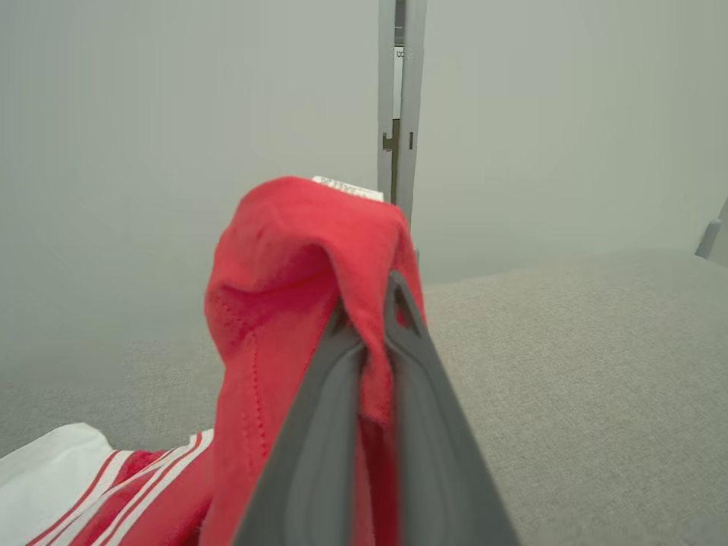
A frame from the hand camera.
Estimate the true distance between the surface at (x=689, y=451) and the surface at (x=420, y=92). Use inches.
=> 25.8
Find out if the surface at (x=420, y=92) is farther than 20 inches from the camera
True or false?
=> true
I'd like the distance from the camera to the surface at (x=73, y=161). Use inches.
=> 23.5
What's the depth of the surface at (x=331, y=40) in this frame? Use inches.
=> 24.1
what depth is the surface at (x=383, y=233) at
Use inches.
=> 3.8
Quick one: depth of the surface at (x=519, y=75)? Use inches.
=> 28.5
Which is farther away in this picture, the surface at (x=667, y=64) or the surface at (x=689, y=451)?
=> surface at (x=667, y=64)
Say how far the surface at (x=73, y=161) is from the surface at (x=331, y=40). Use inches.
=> 18.9
